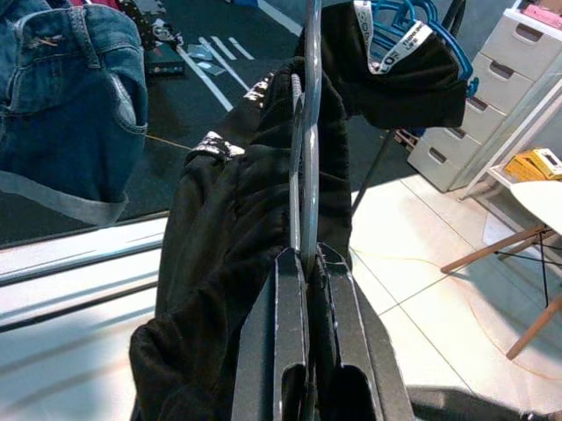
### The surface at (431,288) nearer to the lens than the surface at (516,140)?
yes

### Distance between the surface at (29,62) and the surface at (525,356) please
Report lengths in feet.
5.0

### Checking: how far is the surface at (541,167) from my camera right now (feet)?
5.0

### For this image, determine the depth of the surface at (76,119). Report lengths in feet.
1.3

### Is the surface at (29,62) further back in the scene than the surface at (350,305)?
yes

